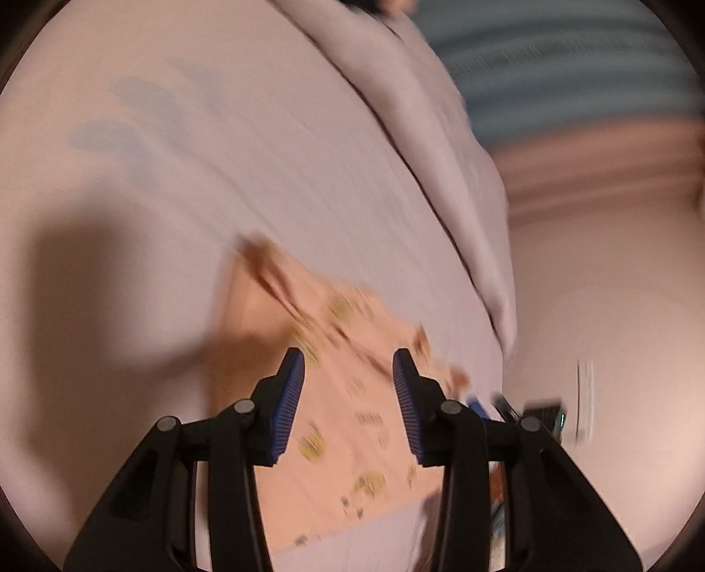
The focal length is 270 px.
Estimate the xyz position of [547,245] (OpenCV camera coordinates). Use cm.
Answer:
(117.2, -25.5, 129.7)

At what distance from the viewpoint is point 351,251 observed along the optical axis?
27.6 cm

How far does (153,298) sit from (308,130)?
22.0 cm

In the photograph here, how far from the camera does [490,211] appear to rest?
793 mm

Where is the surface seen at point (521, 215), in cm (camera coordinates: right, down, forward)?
(96.3, -40.8, 127.5)

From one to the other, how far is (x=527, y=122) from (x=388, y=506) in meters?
1.346

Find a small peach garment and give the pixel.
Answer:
(344, 440)

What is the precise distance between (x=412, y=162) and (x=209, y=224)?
1.181ft

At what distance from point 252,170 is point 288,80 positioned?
142 millimetres

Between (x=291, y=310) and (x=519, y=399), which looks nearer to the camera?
(x=291, y=310)

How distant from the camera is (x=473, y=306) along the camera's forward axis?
2.134 feet

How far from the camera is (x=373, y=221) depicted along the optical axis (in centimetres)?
31.9

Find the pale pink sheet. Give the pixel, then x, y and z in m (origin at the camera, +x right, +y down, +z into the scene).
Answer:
(176, 198), at (-0.109, -0.056, 0.137)

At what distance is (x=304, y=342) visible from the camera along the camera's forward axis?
193 mm

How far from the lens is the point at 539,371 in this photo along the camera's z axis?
1.088 meters

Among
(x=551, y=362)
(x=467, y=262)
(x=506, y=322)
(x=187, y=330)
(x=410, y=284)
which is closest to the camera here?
(x=187, y=330)

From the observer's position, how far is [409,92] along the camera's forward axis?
1.065ft

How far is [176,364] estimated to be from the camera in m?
0.125

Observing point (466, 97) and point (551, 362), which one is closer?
point (466, 97)
